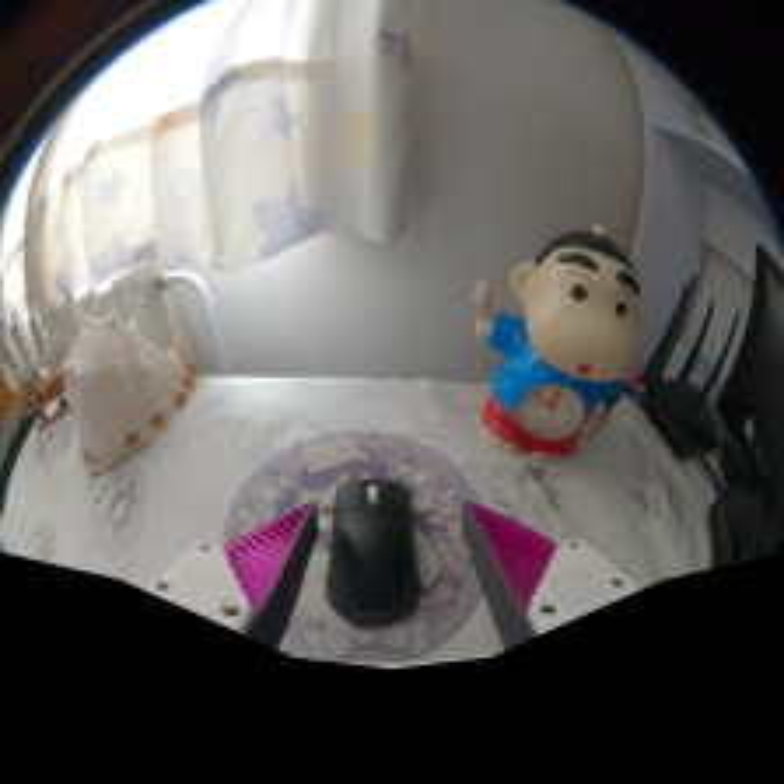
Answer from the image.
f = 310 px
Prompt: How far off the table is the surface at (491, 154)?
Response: 28.9 centimeters

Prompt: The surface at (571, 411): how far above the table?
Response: 7.1 centimeters

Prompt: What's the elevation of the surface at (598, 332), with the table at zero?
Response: 15.9 centimeters

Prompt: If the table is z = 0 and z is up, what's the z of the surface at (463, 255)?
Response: 8.5 centimeters

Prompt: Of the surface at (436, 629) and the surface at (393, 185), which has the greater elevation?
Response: The surface at (393, 185)

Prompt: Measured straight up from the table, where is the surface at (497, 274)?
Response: 5.9 centimeters

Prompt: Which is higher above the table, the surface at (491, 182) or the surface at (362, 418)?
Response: The surface at (491, 182)

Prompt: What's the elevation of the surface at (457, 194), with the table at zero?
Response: 20.0 centimeters

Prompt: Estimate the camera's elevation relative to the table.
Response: 24.0 centimeters

